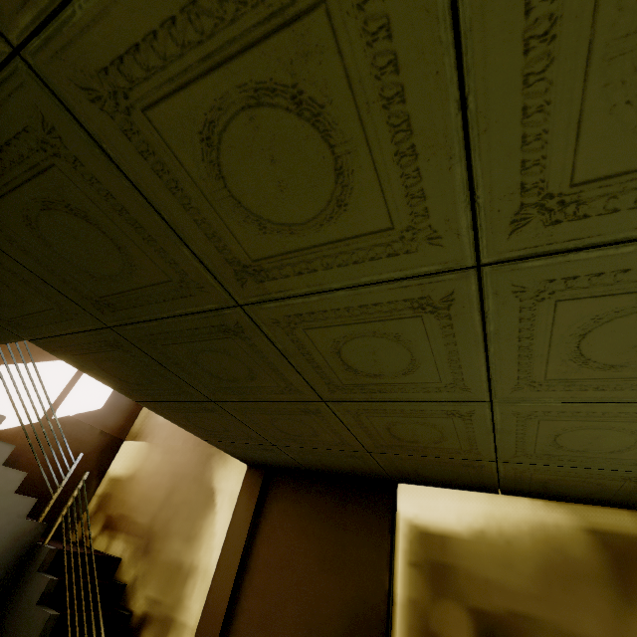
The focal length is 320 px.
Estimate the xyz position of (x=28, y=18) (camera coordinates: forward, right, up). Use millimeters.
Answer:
(752, -685, 709)

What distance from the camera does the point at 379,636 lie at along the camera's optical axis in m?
2.77

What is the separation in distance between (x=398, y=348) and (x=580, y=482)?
211 cm

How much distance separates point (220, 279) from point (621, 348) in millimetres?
1607

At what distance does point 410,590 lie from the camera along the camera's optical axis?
2879 mm

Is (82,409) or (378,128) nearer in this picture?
(378,128)

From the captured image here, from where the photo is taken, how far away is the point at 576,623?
2.38 m

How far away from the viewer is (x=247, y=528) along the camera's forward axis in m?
3.79

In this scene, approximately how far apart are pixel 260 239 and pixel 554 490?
10.3 ft

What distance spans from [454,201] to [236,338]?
1254 millimetres

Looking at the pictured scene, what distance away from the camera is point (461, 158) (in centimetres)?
81

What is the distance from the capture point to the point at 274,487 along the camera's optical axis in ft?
13.2

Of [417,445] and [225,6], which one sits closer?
[225,6]

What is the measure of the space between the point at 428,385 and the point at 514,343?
522mm

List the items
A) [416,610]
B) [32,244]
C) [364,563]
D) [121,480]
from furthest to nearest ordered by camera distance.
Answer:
[121,480] > [364,563] > [416,610] > [32,244]

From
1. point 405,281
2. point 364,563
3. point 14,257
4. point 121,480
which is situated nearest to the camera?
point 405,281

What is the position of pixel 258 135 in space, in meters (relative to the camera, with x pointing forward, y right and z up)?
(0.86, -0.16, 0.49)

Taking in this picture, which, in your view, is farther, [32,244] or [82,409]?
[82,409]

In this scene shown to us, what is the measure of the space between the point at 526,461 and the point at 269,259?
2.33 m

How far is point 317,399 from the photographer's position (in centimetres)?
215

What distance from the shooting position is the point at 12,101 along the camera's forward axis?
92 centimetres

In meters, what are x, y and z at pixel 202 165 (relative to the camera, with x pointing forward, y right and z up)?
(0.96, -0.35, 0.46)

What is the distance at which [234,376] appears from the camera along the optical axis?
2.12m
